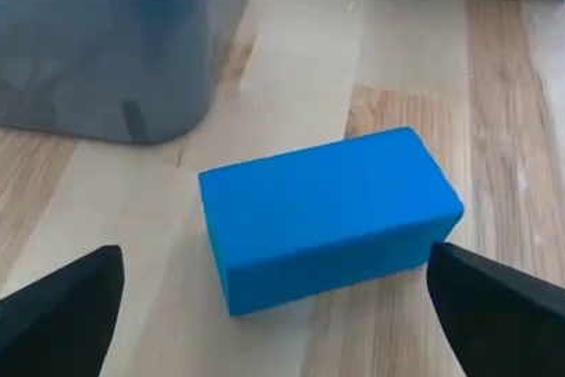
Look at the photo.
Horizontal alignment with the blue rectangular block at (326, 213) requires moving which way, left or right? Right.
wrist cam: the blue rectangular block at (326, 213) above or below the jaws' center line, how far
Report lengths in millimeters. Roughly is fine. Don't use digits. Up twelve millimetres.
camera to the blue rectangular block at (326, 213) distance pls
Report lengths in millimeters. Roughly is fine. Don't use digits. One hundred eight millimetres.
